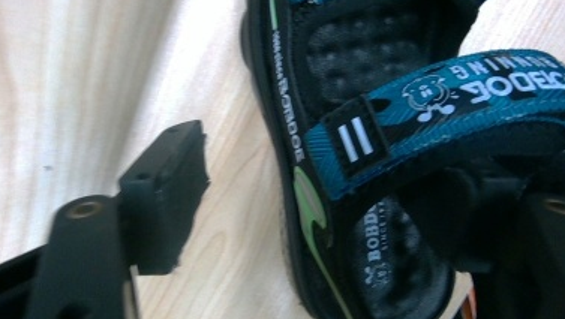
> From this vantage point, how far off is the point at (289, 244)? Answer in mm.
roughly 153 millimeters
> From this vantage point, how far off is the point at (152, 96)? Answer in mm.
roughly 146 millimeters
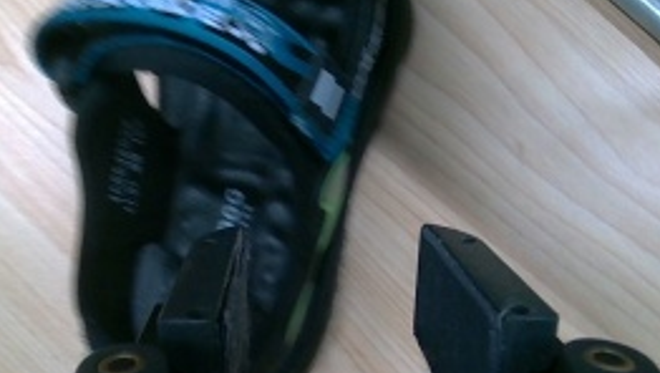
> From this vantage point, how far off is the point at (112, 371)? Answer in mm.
roughly 66 millimeters
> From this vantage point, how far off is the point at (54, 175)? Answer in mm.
roughly 196 millimeters
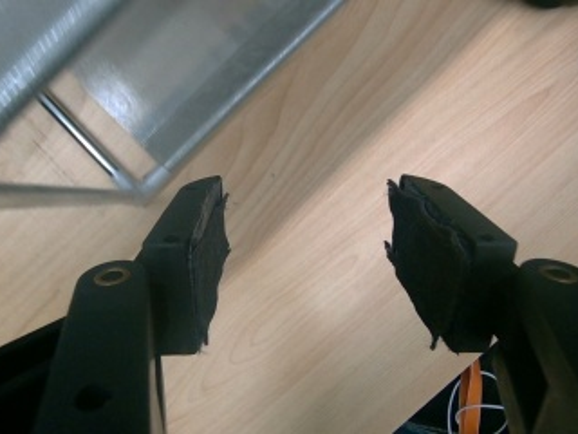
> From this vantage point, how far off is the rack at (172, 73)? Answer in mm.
roughly 282 millimeters
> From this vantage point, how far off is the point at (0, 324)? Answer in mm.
roughly 294 millimeters
